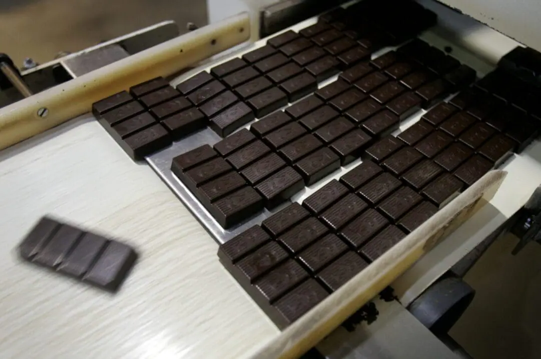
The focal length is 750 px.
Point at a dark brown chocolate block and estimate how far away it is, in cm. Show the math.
Position in the image: (78, 253)
Edges: (25, 237), (129, 270)
Size in the image = √((129 - 25)² + (270 - 237)²) = 109 px
Real size ≈ 8.0 cm
Distance = focal length × real size / size in the image = 750 × 8.0 / 109 = 55.0 cm
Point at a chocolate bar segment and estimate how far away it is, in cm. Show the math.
Position in the image: (342, 270)
Edges: (323, 283), (361, 258)
Size in the image = √((361 - 323)² + (283 - 258)²) = 45 px
Real size ≈ 3.3 cm
Distance = focal length × real size / size in the image = 750 × 3.3 / 45 = 55.0 cm
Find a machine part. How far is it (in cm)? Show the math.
Position in the image: (442, 304)
Edges: (419, 321), (468, 285)
Size in the image = √((468 - 419)² + (321 - 285)²) = 61 px
Real size ≈ 4.4 cm
Distance = focal length × real size / size in the image = 750 × 4.4 / 61 = 54.1 cm
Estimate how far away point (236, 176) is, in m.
0.597
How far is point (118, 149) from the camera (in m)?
0.623
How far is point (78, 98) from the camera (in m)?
0.632
